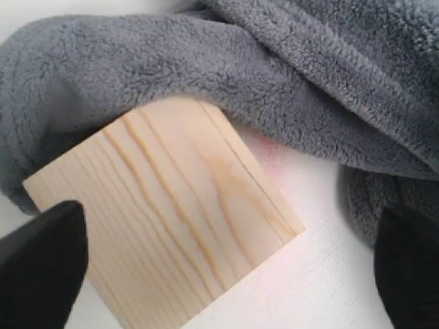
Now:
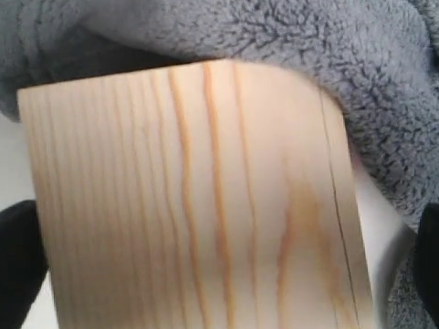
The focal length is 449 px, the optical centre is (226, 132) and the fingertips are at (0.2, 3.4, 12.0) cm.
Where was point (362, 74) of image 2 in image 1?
[209, 80]
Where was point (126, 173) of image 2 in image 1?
[106, 204]
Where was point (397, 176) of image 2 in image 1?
[274, 128]
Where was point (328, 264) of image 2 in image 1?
[250, 196]
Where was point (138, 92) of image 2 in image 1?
[91, 151]
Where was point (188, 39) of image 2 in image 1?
[107, 108]
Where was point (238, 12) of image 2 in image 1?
[124, 80]
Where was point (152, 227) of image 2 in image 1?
[135, 225]
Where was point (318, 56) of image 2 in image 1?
[178, 83]
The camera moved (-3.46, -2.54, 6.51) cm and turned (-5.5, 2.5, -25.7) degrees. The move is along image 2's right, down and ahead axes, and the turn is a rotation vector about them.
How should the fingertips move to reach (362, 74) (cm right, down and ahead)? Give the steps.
In image 1: (209, 80)
Lens distortion: small
Without the rotation = (209, 80) rotated by (5.5, -2.5, 25.7) degrees = (224, 30)
Parallax in x = 224 - 362 = -138 px
Pixels from centre = 224 - 226 = -2 px
Depth = (focal length * move right - pixels from centre * move ahead) / parallax = (449 * (-3.46) - (-2) * 6.51) / (-138) = (-1553.54 - (-13.02)) / (-138) = -1540.52 / (-138) = 11.2 cm
Right of the camera = (x - centre x) * depth / focal length = (362 - 226) * 11.2 / 449 = 3.4 cm
Down from the camera = (y - centre y) * depth / focal length = (74 - 132) * 11.2 / 449 = -1.4 cm
From the fingertips = (right, down, depth) - fingertips = (3.4, -1.4, 11.2) - (0.2, 3.4, 12.0) = (3.2, -4.8, -0.8) cm
Between the fingers? no
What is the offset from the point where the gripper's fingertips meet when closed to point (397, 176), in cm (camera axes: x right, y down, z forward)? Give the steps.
In image 1: (274, 128)
Lens distortion: small
Without the rotation = (274, 128) rotated by (5.5, -2.5, 25.7) degrees = (262, 103)
Parallax in x = 262 - 397 = -135 px
Pixels from centre = 262 - 226 = 36 px
Depth = (focal length * move right - pixels from centre * move ahead) / parallax = (449 * (-3.46) - 36 * 6.51) / (-135) = (-1553.54 - 234.36) / (-135) = -1787.9 / (-135) = 13.2 cm
Right of the camera = (x - centre x) * depth / focal length = (397 - 226) * 13.2 / 449 = 5.0 cm
Down from the camera = (y - centre y) * depth / focal length = (176 - 132) * 13.2 / 449 = 1.3 cm
From the fingertips = (right, down, depth) - fingertips = (5.0, 1.3, 13.2) - (0.2, 3.4, 12.0) = (4.8, -2.1, 1.2) cm
Between the fingers? no
